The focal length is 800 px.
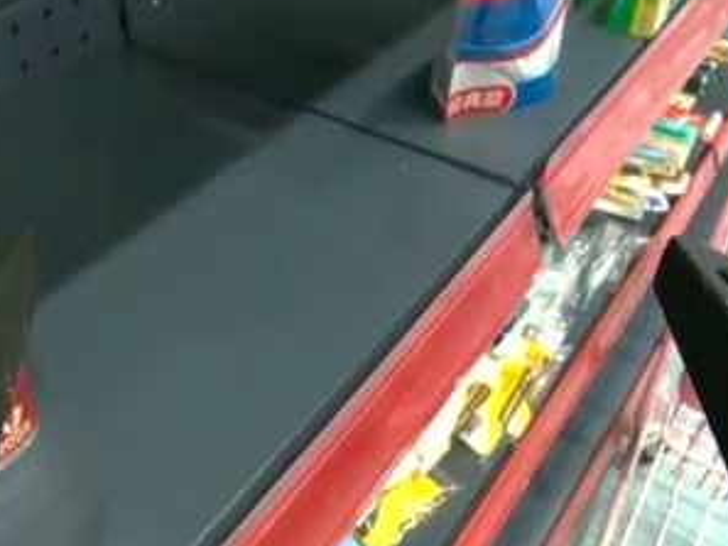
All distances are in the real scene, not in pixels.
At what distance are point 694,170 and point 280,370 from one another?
3.488ft

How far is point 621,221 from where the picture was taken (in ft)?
3.563

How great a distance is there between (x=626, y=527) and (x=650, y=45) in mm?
970

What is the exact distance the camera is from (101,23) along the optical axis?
536mm

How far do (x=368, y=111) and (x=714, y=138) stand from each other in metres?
0.980

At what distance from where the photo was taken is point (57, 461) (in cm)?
28.6

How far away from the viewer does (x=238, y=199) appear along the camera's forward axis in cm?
41.3

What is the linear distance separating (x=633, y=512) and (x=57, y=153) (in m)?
1.133

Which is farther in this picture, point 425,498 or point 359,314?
point 425,498

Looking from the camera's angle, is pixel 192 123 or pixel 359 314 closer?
pixel 359 314

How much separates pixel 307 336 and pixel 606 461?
1.135 m

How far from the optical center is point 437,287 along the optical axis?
369mm

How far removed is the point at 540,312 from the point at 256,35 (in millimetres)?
458

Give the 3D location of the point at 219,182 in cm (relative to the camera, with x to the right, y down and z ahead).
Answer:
(-7.7, -4.7, 42.4)

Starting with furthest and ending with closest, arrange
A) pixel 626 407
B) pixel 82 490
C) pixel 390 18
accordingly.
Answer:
pixel 626 407 > pixel 390 18 > pixel 82 490

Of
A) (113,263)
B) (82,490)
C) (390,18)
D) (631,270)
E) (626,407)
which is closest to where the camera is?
(82,490)

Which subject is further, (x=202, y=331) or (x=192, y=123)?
(x=192, y=123)

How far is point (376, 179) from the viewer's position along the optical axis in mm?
430

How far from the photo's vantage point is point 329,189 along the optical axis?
0.423 metres

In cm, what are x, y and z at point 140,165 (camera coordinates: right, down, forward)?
(-12.3, -5.8, 43.5)

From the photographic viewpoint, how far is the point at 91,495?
27.5 centimetres

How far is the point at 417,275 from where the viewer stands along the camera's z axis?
371mm

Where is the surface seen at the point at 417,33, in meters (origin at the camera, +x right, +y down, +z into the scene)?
(0.036, -0.164, 0.566)
